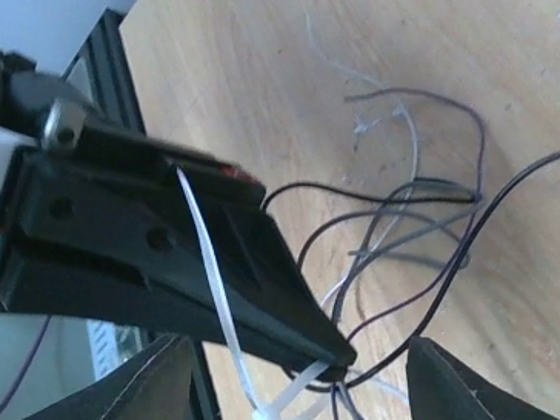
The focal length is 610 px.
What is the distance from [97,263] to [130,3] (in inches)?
24.63

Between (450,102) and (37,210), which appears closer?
(37,210)

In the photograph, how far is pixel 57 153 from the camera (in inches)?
8.29

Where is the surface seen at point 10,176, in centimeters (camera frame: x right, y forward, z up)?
(-9.1, 21.0, 1.1)

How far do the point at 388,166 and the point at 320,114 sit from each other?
3.11 inches

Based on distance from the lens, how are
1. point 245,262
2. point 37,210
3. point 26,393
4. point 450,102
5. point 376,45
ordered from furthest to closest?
point 26,393 → point 376,45 → point 450,102 → point 245,262 → point 37,210

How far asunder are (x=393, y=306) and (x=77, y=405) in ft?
0.797

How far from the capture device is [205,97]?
1.741ft

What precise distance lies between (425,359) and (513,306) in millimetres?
167

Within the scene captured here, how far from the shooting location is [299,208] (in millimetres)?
400

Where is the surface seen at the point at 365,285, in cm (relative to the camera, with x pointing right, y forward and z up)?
(4.8, 33.9, -4.3)

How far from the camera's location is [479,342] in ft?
0.908

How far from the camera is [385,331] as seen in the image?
0.319 m

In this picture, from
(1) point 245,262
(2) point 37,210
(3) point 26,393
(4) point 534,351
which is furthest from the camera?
(3) point 26,393

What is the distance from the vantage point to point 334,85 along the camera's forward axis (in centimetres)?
41.2

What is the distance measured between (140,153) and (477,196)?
168mm

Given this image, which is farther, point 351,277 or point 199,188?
point 351,277

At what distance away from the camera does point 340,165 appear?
38.4 cm

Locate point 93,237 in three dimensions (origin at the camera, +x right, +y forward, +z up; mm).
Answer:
(-62, 204, -10)

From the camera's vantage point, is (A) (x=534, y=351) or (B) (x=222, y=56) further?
(B) (x=222, y=56)

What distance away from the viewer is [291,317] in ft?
0.710

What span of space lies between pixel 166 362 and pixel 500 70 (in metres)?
0.261

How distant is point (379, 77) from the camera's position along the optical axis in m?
0.382
